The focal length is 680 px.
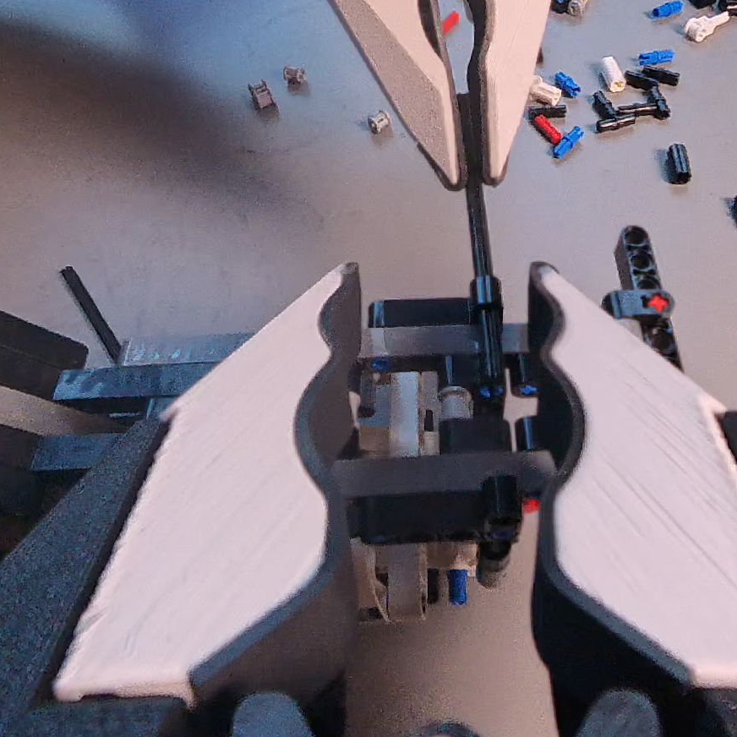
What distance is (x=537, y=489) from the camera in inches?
5.01

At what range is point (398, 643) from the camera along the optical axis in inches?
7.36

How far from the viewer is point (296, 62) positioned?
1.063ft

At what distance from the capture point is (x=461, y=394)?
0.145 m

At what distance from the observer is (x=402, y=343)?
6.03 inches

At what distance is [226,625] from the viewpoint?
0.230ft

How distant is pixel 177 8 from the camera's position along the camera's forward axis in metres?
0.359

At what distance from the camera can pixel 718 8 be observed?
0.302 m
